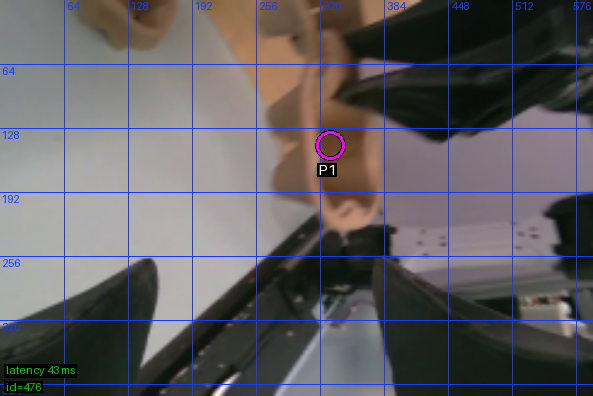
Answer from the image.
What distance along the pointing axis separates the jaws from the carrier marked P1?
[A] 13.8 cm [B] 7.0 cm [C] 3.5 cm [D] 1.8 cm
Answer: [A]
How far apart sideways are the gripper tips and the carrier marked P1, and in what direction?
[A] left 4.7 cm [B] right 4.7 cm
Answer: [B]
